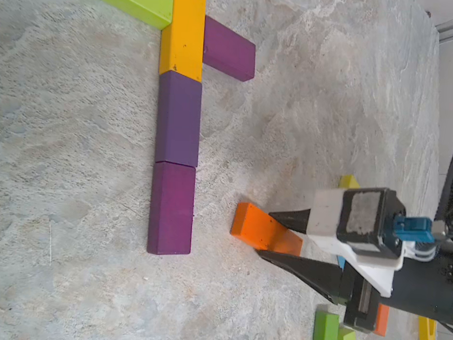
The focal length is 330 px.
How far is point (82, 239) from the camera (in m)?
0.20
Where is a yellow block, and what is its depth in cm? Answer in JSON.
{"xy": [183, 35], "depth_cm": 23.4}
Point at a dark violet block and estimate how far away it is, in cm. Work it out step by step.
Position in the image: (228, 49)
Endpoints: (218, 69), (236, 33)
Apparent size = √((236 - 218)² + (69 - 33)²) = 40 px
Physical size ≈ 3.3 cm
Depth = focal length × physical size / apparent size = 330 × 3.3 / 40 = 27.2 cm
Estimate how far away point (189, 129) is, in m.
0.24
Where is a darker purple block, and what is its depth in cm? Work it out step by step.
Position in the image: (179, 90)
Endpoints: (176, 163), (181, 75)
Apparent size = √((181 - 176)² + (163 - 75)²) = 88 px
Physical size ≈ 5.9 cm
Depth = focal length × physical size / apparent size = 330 × 5.9 / 88 = 22.1 cm
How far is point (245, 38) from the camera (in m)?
0.28
